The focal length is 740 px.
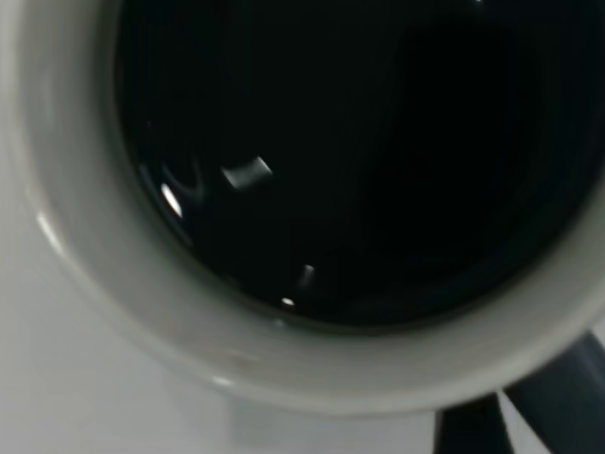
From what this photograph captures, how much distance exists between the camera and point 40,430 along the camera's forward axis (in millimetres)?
224

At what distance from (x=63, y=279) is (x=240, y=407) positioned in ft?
0.20

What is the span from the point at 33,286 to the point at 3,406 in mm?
39

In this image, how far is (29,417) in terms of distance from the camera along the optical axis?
0.734 ft

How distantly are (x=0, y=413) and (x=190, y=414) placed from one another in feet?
0.19

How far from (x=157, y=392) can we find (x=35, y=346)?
0.04 m

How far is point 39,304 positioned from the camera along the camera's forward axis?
21.7cm

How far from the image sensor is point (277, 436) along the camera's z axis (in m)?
0.21

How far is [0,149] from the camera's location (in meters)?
0.21

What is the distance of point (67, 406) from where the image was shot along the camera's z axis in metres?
0.22

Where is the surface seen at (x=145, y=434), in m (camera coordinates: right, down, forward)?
(-0.046, 0.061, 0.219)

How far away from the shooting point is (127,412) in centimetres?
21.9

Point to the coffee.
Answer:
(366, 116)

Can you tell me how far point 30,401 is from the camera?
22.3 cm

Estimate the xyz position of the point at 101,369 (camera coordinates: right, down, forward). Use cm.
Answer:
(-5.8, 4.2, 21.8)

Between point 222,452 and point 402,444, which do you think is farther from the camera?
point 222,452
